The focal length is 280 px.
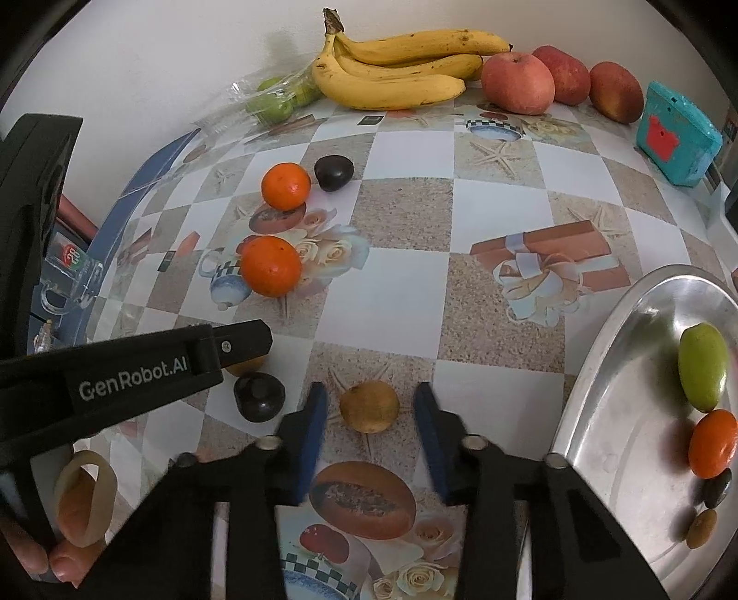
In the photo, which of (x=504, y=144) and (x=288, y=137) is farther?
(x=288, y=137)

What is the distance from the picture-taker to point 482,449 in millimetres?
71

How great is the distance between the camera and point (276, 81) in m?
0.29

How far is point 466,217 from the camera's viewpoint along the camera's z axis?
0.520 feet

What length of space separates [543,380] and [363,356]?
3.61 inches

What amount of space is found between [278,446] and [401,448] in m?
0.07

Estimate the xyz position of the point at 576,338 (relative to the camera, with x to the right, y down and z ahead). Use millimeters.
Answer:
(107, 11, 116)

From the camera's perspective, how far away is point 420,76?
0.19 metres

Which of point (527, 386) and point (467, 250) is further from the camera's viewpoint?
point (467, 250)

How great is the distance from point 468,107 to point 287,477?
31.1 centimetres

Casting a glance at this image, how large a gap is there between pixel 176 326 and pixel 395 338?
174mm

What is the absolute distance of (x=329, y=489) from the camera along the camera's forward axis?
0.12m

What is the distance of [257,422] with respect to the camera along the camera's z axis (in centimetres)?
14.4

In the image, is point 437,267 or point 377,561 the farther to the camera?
point 437,267

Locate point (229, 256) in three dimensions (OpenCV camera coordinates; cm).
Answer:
(-10.9, -4.8, 20.0)

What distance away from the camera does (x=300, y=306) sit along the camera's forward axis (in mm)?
165

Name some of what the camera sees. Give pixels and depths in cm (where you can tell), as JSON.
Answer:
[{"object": "dark fruit", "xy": [258, 397], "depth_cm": 12.9}, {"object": "green fruit", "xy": [702, 367]}, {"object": "orange fruit", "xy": [712, 443]}, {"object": "worktop", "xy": [401, 217], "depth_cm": 17.1}, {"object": "metal tray", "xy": [595, 369], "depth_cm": 8.2}]

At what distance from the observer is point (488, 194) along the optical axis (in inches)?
6.33
